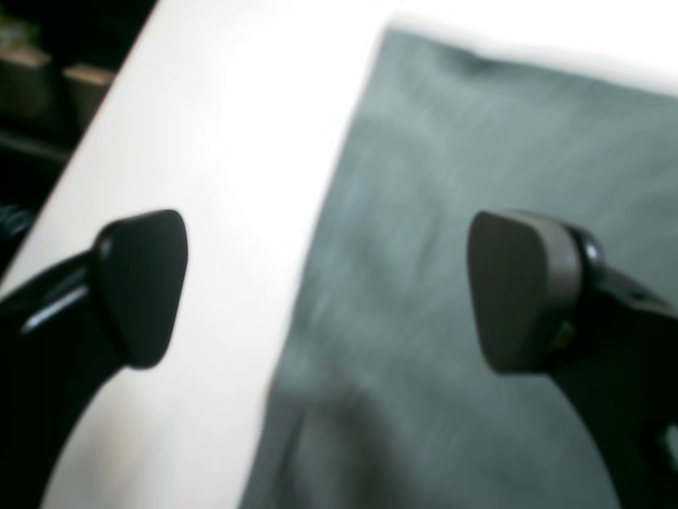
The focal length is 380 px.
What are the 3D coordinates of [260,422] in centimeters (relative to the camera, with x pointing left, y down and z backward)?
(4.1, 8.8, -19.9)

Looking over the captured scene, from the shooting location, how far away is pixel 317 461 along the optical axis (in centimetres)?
19.4

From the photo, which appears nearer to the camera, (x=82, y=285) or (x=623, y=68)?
(x=82, y=285)

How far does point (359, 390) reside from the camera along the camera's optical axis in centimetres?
20.4

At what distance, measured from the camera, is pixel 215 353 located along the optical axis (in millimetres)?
211

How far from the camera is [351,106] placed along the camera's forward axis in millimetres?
260

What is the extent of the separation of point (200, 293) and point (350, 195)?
4.23 inches

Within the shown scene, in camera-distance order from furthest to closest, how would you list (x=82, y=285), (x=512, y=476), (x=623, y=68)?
(x=623, y=68)
(x=512, y=476)
(x=82, y=285)

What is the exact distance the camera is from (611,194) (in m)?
0.235

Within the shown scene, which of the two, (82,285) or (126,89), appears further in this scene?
(126,89)

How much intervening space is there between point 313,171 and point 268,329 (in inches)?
4.06

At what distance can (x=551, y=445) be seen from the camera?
0.193m

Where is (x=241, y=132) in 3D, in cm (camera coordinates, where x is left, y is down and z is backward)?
(6.5, -8.1, -25.6)

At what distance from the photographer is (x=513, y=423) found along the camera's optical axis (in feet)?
0.647

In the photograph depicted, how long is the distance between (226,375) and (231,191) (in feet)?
0.367

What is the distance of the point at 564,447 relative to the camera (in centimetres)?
19.3

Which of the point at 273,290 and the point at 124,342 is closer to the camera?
the point at 124,342

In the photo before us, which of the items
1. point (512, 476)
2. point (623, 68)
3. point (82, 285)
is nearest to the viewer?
point (82, 285)

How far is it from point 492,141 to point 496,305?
7.80 inches

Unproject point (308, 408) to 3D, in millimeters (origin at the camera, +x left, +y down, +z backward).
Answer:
(16, 81, -201)

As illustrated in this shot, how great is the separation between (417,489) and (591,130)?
23.9 cm

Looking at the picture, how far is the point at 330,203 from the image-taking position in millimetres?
239

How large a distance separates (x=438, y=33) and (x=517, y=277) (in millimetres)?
260
